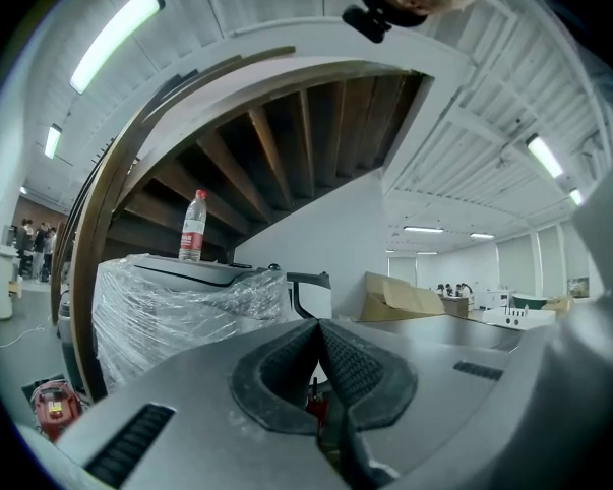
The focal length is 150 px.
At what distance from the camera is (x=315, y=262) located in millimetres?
1534

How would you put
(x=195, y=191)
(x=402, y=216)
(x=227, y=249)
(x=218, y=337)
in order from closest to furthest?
(x=218, y=337) < (x=195, y=191) < (x=227, y=249) < (x=402, y=216)

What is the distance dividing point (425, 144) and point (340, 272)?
1.531 meters

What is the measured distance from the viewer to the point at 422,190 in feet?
6.717

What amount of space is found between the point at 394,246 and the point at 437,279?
6.196 feet

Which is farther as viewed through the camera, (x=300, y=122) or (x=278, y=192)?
(x=278, y=192)

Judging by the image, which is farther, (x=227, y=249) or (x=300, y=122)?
(x=227, y=249)

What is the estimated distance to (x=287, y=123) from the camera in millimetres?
731

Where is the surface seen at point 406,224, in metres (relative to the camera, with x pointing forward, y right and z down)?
(3.164, 2.314, -0.492)

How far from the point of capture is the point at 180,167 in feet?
2.116

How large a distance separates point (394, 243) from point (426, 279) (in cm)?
181.2

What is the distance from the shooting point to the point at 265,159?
0.843 meters

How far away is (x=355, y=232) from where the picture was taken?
1.559m

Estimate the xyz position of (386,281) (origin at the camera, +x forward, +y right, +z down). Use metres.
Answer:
(1.022, 0.585, 0.265)

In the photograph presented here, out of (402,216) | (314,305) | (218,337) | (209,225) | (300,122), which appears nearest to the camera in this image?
(218,337)

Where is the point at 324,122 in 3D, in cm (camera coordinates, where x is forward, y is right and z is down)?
(83.1, 11.1, -79.1)

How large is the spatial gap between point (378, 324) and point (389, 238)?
377.5 cm

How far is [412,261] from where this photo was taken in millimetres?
4614

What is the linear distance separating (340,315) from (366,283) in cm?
41.2

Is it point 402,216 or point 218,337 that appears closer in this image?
point 218,337

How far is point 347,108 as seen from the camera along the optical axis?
80.7cm

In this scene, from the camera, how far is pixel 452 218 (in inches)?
100.42

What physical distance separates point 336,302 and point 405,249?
386.6cm
